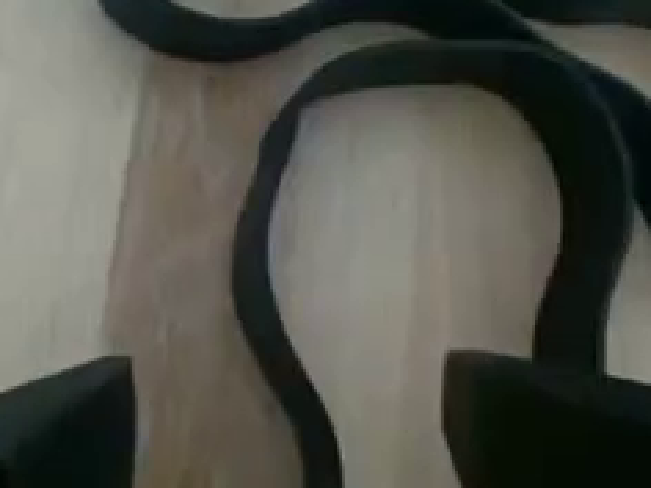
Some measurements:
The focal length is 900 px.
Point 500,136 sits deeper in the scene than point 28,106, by 0.027 meters.
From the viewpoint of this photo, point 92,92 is 0.133 meters away.
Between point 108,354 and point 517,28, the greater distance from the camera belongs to point 517,28.
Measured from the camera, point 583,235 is 0.154 meters away.
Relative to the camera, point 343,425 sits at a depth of 0.137 meters.
